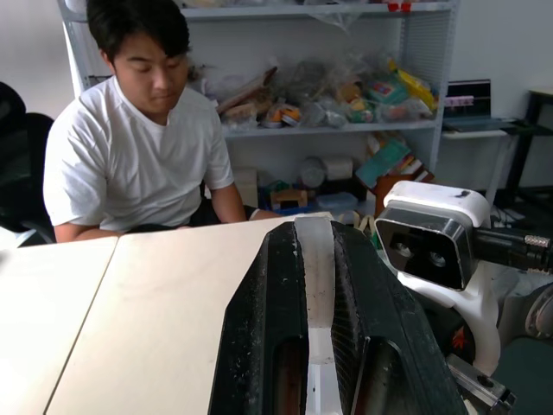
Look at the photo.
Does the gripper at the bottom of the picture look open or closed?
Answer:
The gripper looks closed or nearly closed, with its two black fingers close together around a pale strip.
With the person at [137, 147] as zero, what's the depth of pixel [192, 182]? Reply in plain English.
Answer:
In this image, pixel [192, 182] is behind the person at [137, 147] by roughly 15.7 centimeters.
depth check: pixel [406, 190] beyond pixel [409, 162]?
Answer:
Nope.
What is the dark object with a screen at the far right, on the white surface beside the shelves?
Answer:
An open laptop
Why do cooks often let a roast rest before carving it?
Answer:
Resting helps the meat hold on to its juices, so less liquid runs out when it is sliced.
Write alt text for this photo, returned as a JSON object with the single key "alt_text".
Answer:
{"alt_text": "A person in a white T-shirt sits at a pale table, with a black gripper in the foreground, a white robotic device on the right and cluttered shelves behind."}
